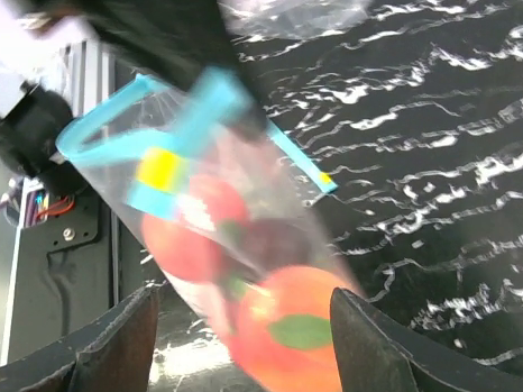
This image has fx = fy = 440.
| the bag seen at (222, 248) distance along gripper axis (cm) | 2.8 |
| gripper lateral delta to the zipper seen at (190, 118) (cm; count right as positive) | -1.9 |
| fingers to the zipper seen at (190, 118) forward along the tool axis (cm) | 5.3 |
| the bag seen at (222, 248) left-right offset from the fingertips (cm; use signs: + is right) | -0.8 |
